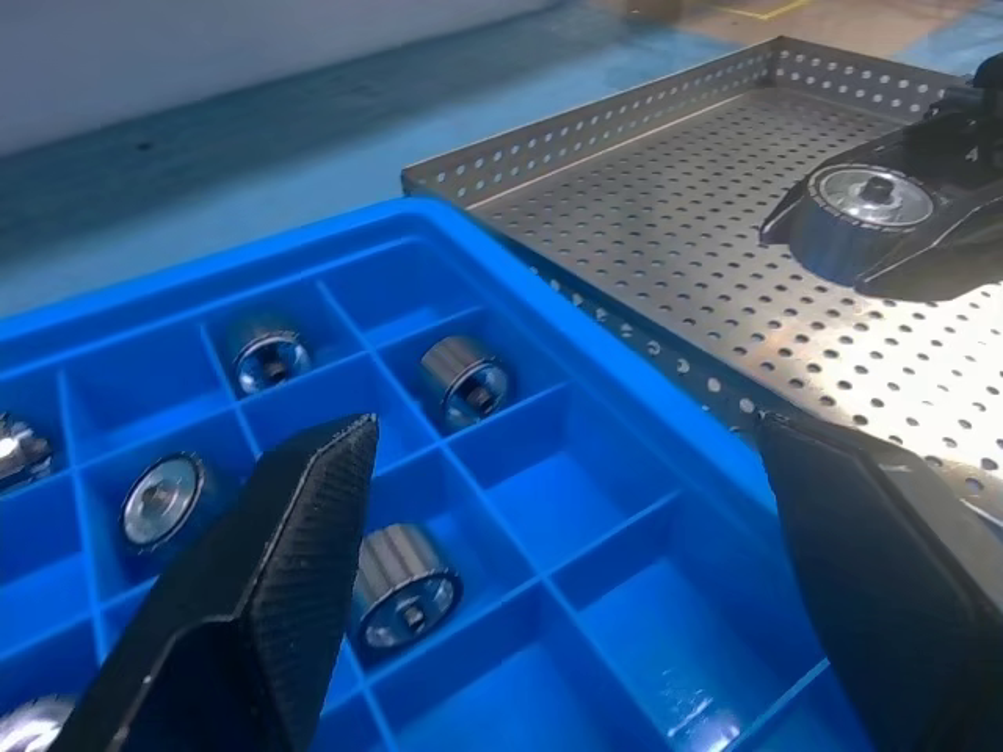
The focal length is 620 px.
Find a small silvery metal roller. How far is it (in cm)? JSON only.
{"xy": [464, 379], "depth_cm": 22.4}
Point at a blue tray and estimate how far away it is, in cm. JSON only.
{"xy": [629, 618], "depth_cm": 18.3}
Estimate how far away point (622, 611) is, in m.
0.185
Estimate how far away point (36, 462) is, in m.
0.213
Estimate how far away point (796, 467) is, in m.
0.090
